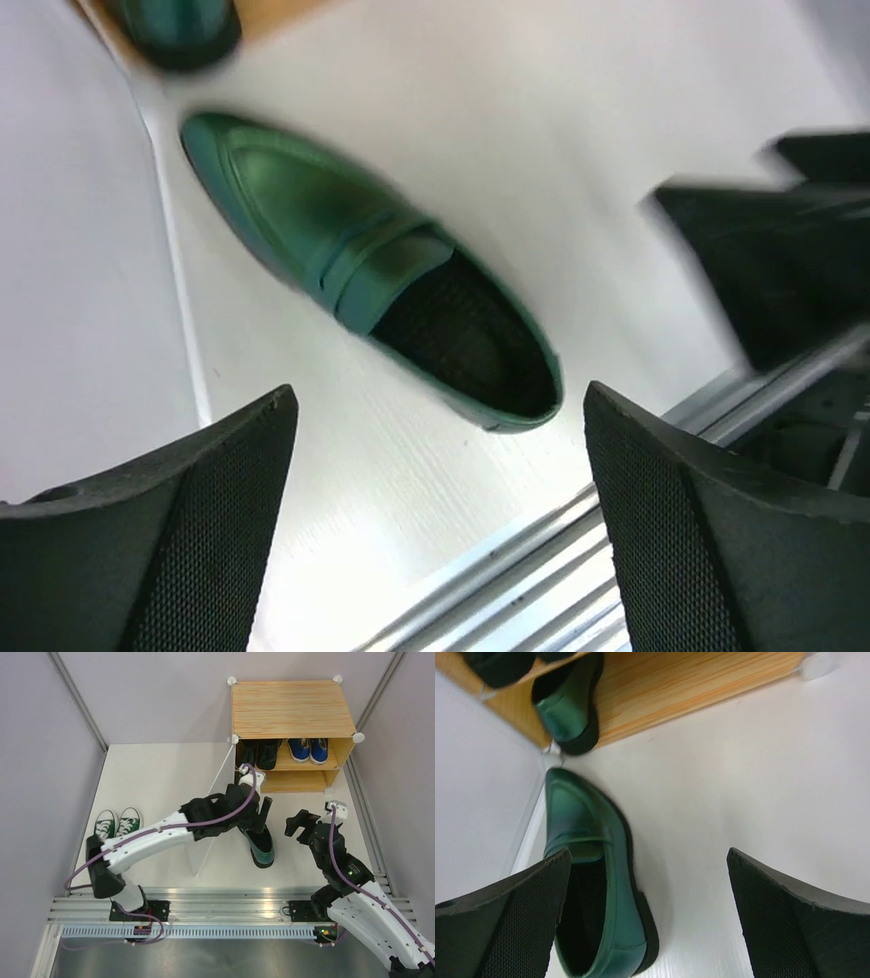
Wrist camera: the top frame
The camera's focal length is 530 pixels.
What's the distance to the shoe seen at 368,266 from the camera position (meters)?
0.315
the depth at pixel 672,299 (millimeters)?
428
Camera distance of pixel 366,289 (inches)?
12.2
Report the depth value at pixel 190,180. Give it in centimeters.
37.7
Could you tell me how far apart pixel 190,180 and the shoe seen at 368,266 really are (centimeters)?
16.3
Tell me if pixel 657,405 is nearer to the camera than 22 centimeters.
nope
